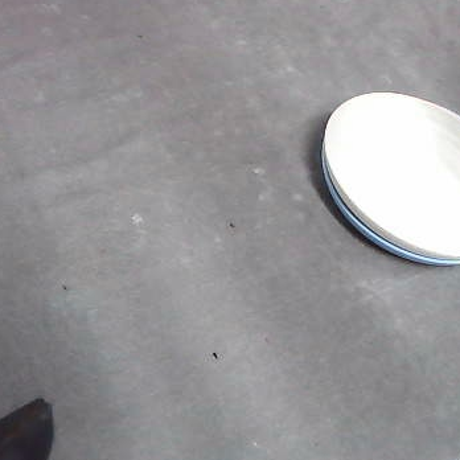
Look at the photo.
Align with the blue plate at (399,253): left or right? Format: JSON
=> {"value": "right"}
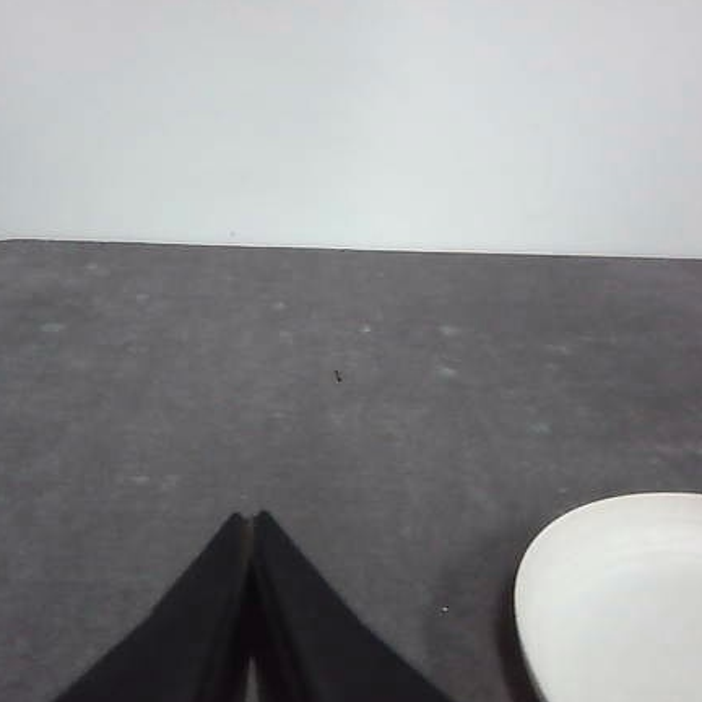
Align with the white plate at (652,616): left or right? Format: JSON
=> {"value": "right"}
